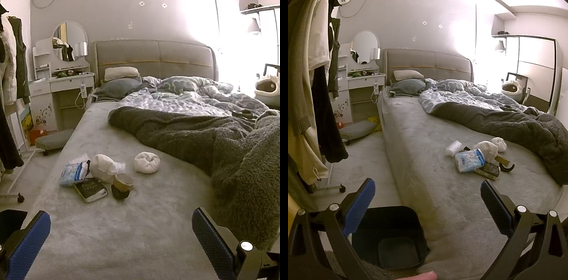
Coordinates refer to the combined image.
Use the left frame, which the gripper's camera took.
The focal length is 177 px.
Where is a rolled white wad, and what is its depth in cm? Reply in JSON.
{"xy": [146, 161], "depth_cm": 43.7}
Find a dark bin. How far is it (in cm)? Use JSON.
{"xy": [2, 224], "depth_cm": 49.9}
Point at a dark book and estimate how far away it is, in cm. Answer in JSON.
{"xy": [90, 190], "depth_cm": 37.4}
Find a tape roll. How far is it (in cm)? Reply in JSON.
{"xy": [122, 185], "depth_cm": 37.1}
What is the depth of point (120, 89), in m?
1.40
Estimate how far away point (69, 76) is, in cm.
177.3
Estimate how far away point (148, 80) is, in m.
1.56
